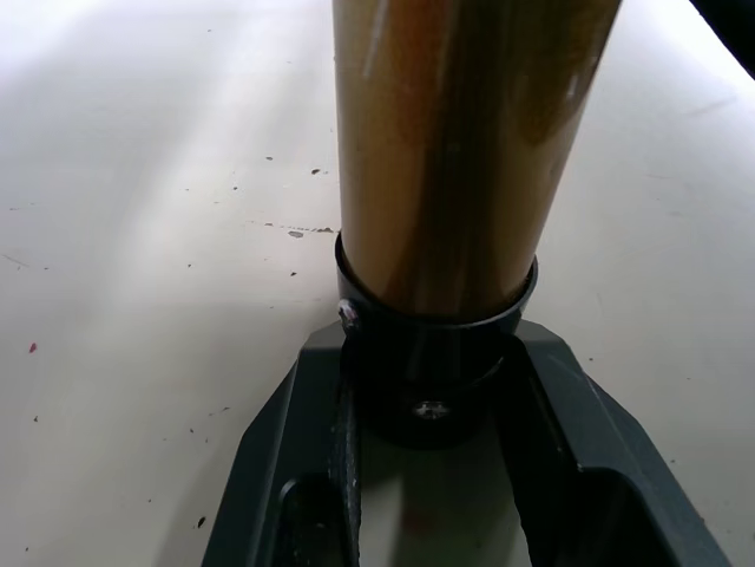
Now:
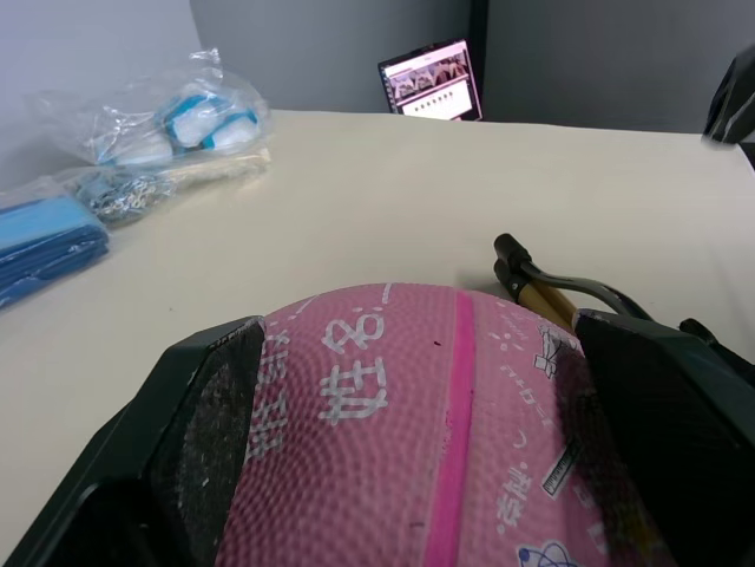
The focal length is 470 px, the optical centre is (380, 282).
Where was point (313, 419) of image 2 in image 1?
moved
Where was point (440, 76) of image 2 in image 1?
out of view
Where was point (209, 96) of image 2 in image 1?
out of view
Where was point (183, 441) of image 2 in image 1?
on the gripper
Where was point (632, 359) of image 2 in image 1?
on the gripper
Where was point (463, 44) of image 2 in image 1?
out of view
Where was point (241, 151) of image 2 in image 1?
out of view
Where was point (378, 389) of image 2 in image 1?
moved
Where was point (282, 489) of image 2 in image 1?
moved
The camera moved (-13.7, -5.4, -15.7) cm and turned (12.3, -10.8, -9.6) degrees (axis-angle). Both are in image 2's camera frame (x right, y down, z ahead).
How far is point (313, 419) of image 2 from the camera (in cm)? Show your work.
Same point in image 1: it moved, so can't triangulate
Estimated depth ≈ 8.3 cm
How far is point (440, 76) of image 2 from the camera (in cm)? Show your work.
Same point in image 1: out of view, so can't triangulate
Estimated depth ≈ 105.0 cm
